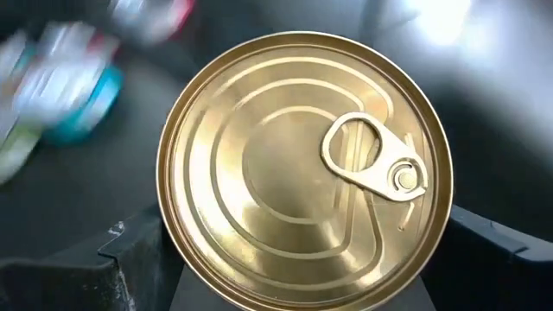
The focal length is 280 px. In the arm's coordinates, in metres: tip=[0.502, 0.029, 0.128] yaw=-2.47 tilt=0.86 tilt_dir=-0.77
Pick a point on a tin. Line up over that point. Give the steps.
Tin: at (306, 173)
Where the gripper would land: (302, 202)
Offset right in the picture: about 0.003 m
Offset up in the picture: about -0.002 m
Picture right, in the arm's axes = (cos(yaw), sin(yaw)) = (cos(-2.47), sin(-2.47)) = (-0.783, -0.622)
Picture up, in the arm's axes = (-sin(yaw), cos(yaw)) = (0.622, -0.783)
Move = offset right * picture right + offset up * picture up = 0.003 * (-0.783, -0.622) + (-0.002) * (0.622, -0.783) = (-0.004, 0.000) m
Goal = tip + move = (0.502, 0.029) + (-0.004, 0.000) = (0.498, 0.029) m
Length of the move = sqrt((-0.004)^2 + 0.000^2) = 0.004 m
Lined up already (within 0.02 m)? 0.004 < 0.02, so yes
